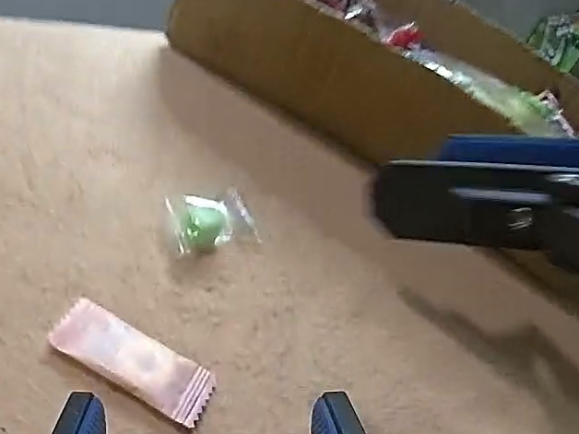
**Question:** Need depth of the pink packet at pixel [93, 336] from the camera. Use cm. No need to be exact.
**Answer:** 16 centimeters.

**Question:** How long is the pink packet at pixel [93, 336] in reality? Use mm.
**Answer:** 49 millimeters.

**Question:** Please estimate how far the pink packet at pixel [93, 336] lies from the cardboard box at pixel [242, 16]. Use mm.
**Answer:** 172 millimeters.

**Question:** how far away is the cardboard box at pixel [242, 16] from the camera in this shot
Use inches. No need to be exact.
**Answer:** 10 inches.

